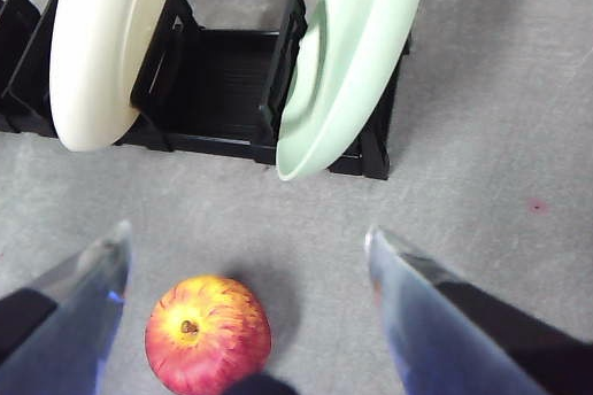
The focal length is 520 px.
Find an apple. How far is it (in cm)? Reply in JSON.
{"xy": [209, 335], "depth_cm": 29.4}
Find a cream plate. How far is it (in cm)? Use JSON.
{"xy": [110, 9], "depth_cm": 29.5}
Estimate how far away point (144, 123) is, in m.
0.413
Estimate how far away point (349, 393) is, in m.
0.314
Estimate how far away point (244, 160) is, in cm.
40.8
